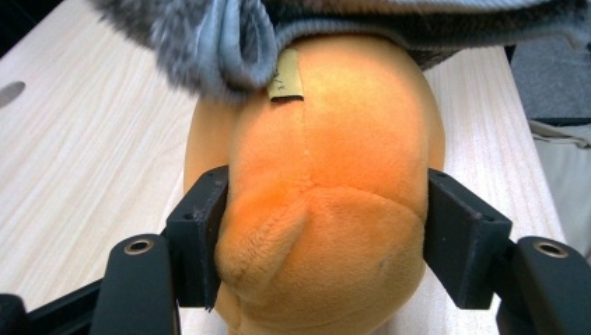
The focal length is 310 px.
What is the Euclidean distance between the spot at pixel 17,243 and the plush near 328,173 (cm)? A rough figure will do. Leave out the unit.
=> 27
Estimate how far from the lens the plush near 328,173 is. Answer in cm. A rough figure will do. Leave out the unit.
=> 7
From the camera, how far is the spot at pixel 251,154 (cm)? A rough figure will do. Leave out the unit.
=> 7
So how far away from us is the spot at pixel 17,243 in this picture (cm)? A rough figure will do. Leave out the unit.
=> 22
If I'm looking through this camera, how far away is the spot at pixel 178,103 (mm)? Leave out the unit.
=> 272
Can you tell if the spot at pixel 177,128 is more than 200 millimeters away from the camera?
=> Yes.
